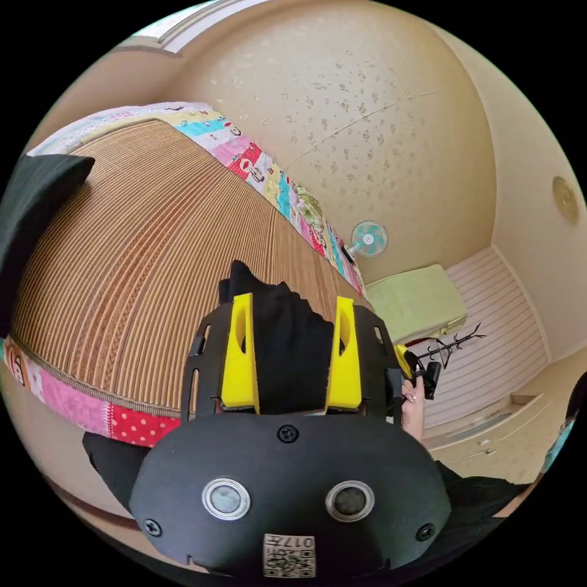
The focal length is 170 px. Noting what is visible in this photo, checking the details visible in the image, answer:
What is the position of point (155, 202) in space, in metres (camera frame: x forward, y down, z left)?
(0.278, -0.222, 0.320)

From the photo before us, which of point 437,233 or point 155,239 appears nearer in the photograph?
point 155,239

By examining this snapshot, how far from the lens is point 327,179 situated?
1264 mm

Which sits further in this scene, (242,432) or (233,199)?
(233,199)

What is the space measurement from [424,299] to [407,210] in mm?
1192

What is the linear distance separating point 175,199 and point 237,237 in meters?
0.207

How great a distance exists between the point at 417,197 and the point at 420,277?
118.6 centimetres

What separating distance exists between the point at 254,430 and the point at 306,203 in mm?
1379

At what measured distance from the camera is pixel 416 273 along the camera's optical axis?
213.5cm

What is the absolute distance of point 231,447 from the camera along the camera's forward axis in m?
0.041

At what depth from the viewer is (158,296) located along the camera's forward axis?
0.768 ft

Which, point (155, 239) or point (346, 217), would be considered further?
point (346, 217)

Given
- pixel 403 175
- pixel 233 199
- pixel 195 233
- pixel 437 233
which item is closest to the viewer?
pixel 195 233

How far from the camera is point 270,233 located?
0.631m

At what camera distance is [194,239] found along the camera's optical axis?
0.340 metres

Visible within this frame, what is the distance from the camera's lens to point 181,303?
0.264m

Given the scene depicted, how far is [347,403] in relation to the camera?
2.41 inches

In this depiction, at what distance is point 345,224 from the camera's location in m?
1.645

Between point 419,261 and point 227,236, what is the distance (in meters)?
2.553

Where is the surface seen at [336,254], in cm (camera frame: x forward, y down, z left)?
(136.9, -37.6, -33.6)

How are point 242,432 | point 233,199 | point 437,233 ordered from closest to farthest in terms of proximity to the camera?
point 242,432 < point 233,199 < point 437,233

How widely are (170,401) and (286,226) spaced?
78.6cm

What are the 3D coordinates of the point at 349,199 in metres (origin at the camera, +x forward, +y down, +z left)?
(1.413, -0.942, -0.503)
